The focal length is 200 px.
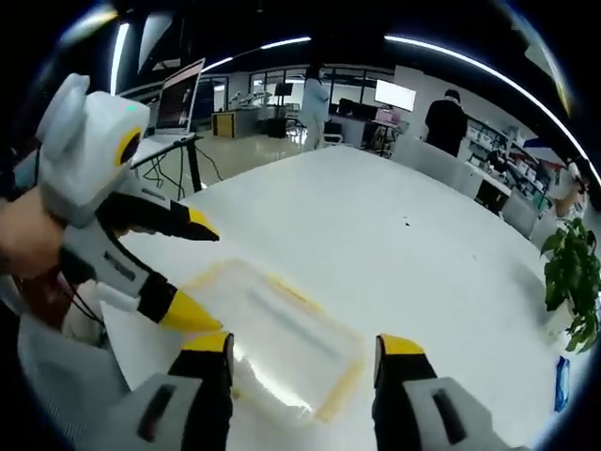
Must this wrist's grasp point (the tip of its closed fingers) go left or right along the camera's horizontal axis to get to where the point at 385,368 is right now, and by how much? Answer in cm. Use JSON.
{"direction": "right", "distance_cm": 2.3}

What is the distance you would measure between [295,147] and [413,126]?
248.2 cm

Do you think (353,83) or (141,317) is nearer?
(141,317)

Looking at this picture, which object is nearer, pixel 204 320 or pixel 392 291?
pixel 204 320

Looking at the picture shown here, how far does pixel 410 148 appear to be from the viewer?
82.9cm

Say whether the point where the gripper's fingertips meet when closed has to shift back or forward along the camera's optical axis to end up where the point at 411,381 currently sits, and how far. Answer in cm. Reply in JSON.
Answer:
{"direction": "back", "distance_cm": 8.0}

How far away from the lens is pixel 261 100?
397.8 cm

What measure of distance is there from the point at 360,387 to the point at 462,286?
0.945 feet

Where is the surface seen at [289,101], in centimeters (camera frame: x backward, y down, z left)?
(-403.2, -347.2, 29.5)

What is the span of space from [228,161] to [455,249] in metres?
3.022

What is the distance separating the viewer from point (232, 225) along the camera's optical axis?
38.3 cm

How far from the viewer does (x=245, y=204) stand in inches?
17.62

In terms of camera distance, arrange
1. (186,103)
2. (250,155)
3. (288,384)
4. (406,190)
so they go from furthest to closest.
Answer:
1. (250,155)
2. (406,190)
3. (186,103)
4. (288,384)

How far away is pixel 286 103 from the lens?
4.023 metres

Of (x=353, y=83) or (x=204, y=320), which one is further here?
(x=353, y=83)

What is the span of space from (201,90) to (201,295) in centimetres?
601.2

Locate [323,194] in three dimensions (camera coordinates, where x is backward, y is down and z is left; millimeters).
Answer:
(-505, -118, -57)

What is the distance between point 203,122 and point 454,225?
593.6 centimetres

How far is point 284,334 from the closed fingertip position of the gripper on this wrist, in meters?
0.118

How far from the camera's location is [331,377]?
0.598ft

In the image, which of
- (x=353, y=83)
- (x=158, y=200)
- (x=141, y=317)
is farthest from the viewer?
(x=353, y=83)

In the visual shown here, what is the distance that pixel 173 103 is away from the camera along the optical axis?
17.51 inches

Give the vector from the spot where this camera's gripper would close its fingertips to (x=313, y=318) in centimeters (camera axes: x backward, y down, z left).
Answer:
(-11.5, 4.7, -0.4)

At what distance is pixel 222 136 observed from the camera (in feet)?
13.471

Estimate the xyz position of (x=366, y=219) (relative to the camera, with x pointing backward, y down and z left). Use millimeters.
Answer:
(-432, -47, -149)

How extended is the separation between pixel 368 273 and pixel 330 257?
70 millimetres

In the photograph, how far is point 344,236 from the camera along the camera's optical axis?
0.379m
